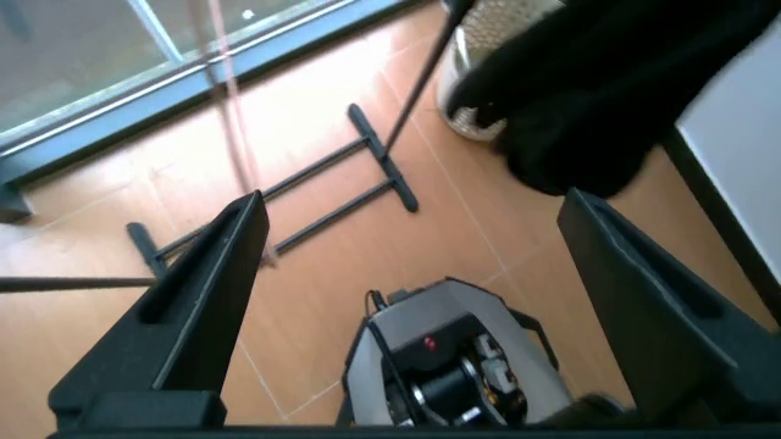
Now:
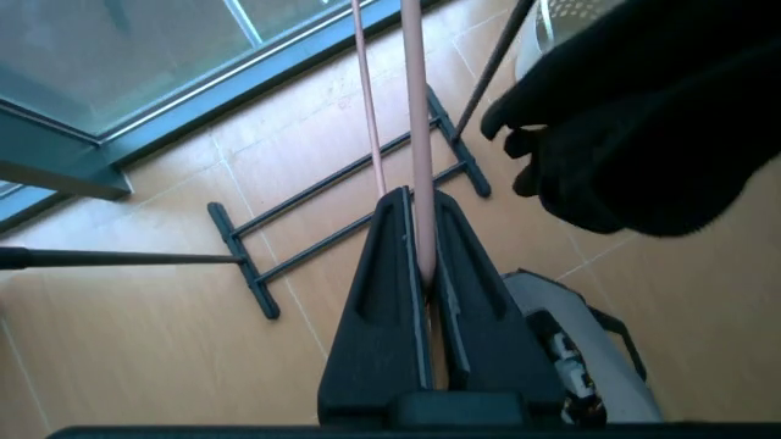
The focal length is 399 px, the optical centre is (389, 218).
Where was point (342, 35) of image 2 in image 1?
[270, 55]
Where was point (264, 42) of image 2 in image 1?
[184, 57]
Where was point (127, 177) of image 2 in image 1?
[27, 197]
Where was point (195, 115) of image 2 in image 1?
[112, 130]
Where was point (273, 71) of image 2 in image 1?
[199, 87]
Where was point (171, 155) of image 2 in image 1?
[81, 173]
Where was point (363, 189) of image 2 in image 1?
[297, 206]
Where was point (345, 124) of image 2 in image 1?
[275, 142]
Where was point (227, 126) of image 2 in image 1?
[148, 142]
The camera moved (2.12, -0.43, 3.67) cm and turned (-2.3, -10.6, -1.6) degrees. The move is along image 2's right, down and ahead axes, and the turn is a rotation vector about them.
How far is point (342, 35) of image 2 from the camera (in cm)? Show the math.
Same point in image 1: (270, 55)
Lens distortion: small
Corrected for the turn = (270, 55) rotated by (2.3, 10.6, 1.6) degrees = (350, 40)
Disparity in x = 350 - 342 = 8 px, too small to triangulate
Estimated depth ≈ 122.1 cm
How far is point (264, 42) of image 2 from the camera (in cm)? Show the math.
Same point in image 1: (184, 57)
Lens distortion: small
Corrected for the turn = (184, 57) rotated by (2.3, 10.6, 1.6) degrees = (272, 46)
Disparity in x = 272 - 264 = 8 px, too small to triangulate
Estimated depth ≈ 120.4 cm
